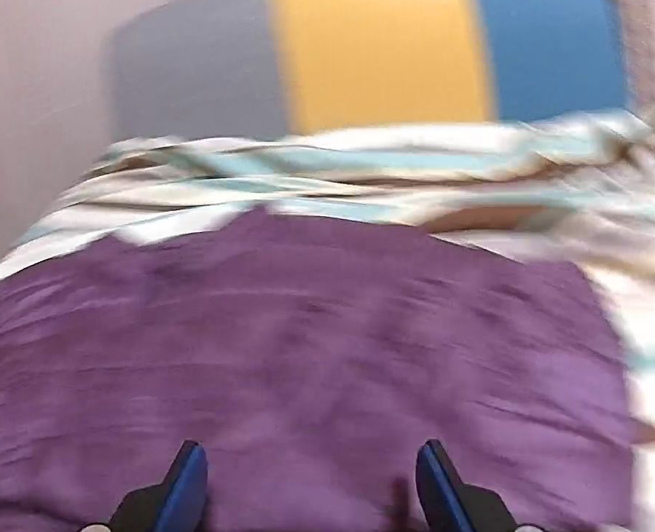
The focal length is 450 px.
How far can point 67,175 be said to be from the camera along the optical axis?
49.33 inches

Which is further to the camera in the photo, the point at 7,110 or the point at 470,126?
the point at 7,110

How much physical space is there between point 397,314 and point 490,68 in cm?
78.5

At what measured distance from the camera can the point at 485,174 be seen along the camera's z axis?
79.5cm

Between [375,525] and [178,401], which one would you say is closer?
[375,525]

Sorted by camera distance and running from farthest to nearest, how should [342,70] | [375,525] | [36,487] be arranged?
[342,70] > [36,487] > [375,525]

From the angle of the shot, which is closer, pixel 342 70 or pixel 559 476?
pixel 559 476

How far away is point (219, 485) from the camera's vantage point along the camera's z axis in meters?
0.17

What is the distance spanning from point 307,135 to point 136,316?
63.7 cm

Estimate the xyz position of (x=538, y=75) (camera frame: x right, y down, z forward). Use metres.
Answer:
(0.445, -0.423, 0.827)

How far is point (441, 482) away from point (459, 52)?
907 millimetres

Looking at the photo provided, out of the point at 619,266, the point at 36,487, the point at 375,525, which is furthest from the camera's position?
the point at 619,266

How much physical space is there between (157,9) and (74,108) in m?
0.49

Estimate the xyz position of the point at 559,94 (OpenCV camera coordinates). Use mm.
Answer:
(500, -390, 837)

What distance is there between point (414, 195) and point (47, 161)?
3.983 ft

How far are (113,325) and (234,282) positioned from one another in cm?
9.5

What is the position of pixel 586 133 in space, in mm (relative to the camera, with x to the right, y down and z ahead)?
(537, -297, 802)

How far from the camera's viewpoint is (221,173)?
810mm

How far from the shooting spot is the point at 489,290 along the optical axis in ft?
0.82

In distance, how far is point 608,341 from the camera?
0.22 m

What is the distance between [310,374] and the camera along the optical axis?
22.8 centimetres

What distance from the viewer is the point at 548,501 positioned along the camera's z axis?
154 millimetres

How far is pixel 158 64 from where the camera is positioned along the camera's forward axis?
2.743 ft
